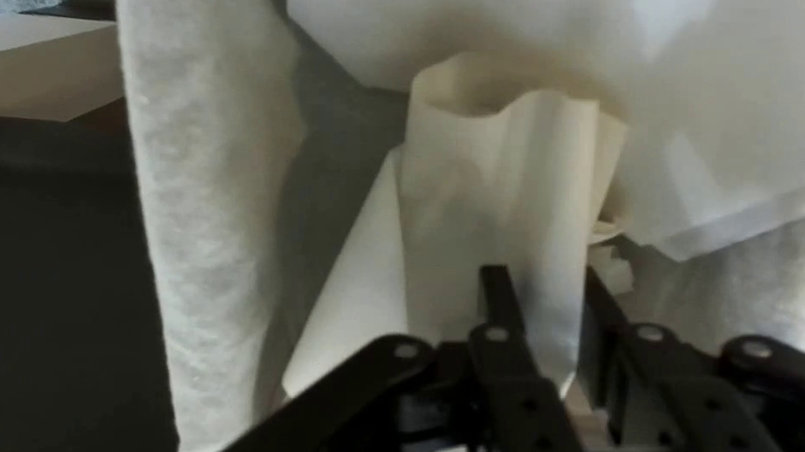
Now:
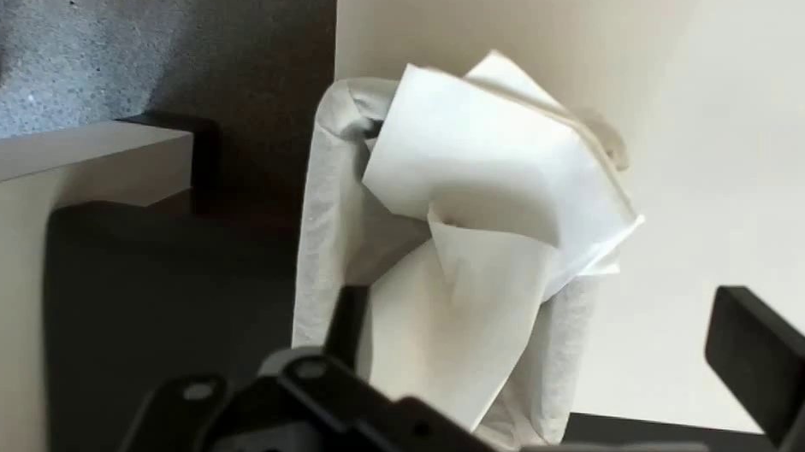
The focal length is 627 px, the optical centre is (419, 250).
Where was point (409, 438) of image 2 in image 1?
on the gripper
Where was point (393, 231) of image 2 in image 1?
[369, 128]
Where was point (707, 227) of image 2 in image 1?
out of view
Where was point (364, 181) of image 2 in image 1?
[290, 12]
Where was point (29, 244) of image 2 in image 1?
out of view
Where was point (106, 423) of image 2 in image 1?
[42, 397]
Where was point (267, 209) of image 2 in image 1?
hidden
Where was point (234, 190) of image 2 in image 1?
hidden
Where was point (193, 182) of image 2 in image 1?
hidden
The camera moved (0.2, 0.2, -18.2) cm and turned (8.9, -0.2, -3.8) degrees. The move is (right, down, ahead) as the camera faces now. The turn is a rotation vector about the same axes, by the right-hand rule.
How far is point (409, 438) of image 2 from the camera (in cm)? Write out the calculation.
Match in image 1: it moves with the camera, so can't triangulate
Depth by eye ≈ 9.0 cm
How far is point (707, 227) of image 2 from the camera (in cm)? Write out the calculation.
Match in image 1: out of view, so can't triangulate
Depth by eye ≈ 37.7 cm
